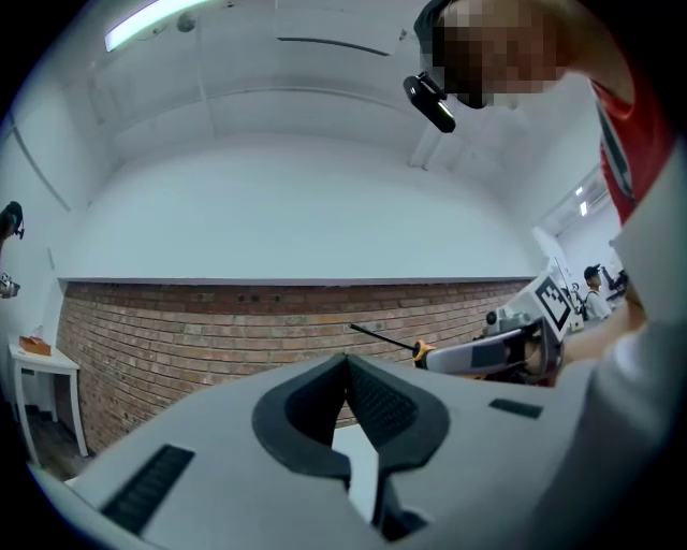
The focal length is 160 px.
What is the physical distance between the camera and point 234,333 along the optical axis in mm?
692

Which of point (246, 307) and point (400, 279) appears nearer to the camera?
point (246, 307)

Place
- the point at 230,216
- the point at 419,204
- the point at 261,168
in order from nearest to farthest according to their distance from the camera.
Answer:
the point at 230,216, the point at 261,168, the point at 419,204

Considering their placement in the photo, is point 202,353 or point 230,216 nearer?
point 202,353

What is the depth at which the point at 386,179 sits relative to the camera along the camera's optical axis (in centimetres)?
128.3

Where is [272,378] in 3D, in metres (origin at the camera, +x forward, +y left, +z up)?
(0.071, 0.037, -0.053)

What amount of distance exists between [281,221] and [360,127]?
1.523 metres

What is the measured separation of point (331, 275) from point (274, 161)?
43.29 inches

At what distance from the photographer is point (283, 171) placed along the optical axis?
1067 millimetres

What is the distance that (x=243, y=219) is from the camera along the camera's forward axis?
2.674ft

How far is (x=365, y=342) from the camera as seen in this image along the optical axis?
81.4 cm

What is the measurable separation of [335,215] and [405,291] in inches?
25.49

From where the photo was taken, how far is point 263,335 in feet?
2.373

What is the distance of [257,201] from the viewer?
2.924 ft

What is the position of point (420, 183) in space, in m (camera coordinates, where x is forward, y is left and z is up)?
(1.406, -0.761, 0.918)

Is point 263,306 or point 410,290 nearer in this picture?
point 263,306

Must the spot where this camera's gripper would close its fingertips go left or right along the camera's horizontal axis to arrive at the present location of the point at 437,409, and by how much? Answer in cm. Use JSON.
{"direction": "right", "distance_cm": 2.4}

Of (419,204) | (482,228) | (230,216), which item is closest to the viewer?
(230,216)

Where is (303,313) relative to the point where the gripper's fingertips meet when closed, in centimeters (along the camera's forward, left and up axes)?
(70.4, 21.8, -14.4)

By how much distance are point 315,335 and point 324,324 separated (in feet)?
0.241

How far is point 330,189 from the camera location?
1.064m

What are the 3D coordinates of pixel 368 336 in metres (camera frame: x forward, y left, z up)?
(0.830, -0.133, -0.330)

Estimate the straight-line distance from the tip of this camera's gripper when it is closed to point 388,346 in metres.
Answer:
0.826

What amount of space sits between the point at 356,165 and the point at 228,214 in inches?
43.90

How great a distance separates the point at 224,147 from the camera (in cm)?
110.3

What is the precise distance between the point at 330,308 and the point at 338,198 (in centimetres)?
73.0

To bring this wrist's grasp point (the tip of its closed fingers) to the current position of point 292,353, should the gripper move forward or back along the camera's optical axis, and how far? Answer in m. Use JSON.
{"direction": "forward", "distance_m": 0.608}
